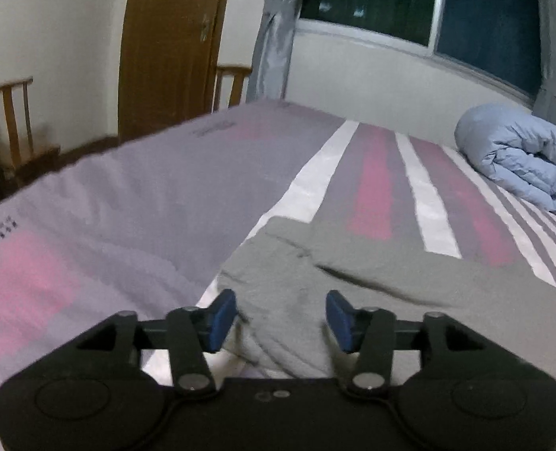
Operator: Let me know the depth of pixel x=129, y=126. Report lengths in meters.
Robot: 1.916
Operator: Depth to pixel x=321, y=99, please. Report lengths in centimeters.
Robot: 157.0
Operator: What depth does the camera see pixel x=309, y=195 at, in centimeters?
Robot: 41.9
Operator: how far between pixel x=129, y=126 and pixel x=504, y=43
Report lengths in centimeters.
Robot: 261.3
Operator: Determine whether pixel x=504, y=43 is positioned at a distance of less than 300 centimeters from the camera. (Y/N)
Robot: Y
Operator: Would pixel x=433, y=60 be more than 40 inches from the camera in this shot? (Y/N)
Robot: Y
